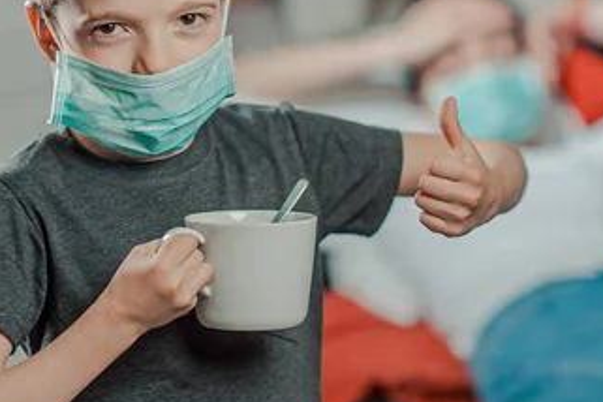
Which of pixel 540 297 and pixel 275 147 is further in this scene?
pixel 540 297

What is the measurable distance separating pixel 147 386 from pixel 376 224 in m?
0.21

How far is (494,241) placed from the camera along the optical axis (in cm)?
238

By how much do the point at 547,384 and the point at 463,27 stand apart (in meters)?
0.66

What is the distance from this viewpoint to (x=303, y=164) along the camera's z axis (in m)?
1.15

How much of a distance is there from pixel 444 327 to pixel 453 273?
0.25ft

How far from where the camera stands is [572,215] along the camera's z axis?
8.02 ft

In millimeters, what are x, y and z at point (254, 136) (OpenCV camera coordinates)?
(-31, -43, 1148)

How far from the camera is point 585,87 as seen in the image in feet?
9.30

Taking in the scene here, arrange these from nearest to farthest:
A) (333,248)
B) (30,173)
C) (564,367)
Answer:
1. (30,173)
2. (564,367)
3. (333,248)

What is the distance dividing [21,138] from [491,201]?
6.63ft

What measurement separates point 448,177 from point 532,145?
1605 mm

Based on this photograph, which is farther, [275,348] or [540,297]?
[540,297]

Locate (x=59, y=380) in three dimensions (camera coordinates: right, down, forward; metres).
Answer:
(-0.13, 0.10, 0.95)

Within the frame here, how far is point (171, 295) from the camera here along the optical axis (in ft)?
3.07

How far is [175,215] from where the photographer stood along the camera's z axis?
1.08 meters

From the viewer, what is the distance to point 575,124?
9.20ft

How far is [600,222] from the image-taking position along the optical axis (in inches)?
96.8

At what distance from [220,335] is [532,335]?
3.72 ft

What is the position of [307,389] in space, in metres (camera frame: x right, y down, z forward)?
(0.00, 0.12, 1.14)

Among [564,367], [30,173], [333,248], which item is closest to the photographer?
[30,173]

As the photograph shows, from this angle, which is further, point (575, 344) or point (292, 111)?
point (575, 344)

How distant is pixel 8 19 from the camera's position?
2.94 metres
